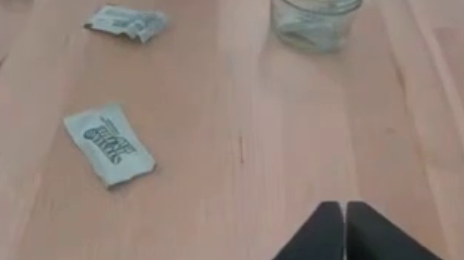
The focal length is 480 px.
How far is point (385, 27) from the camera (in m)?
0.421
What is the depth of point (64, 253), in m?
0.248
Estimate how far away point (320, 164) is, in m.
0.312
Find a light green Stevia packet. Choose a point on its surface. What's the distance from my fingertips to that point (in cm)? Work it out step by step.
Where the fingertips would meet: pixel (342, 240), depth ≈ 10.9 cm
Light green Stevia packet: pixel (98, 128), depth ≈ 30.1 cm
Ahead = object depth - fingertip depth = 30.1 - 10.9 = 19.2 cm
Right of the fingertips ≈ -13.3 cm
Down from the fingertips ≈ -3.7 cm
Distance = √(ahead² + right² + down²) = √(19.2² + (-13.3)² + (-3.7)²) = 23.6 cm
